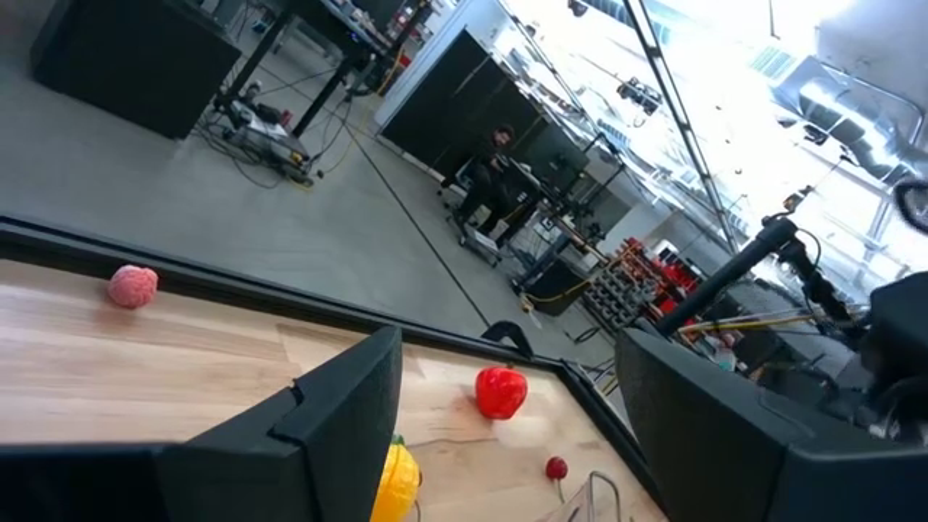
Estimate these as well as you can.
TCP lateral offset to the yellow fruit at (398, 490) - Left 53mm
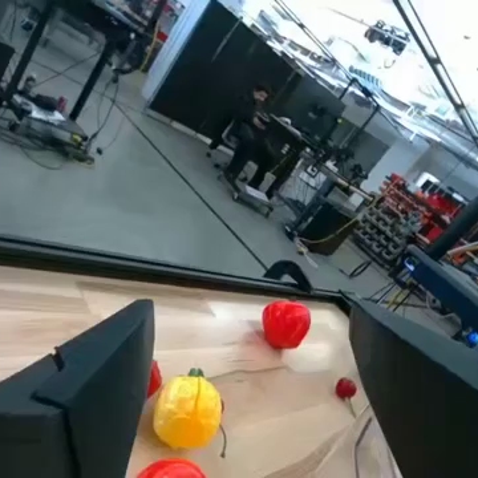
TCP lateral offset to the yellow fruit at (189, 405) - Left 27mm
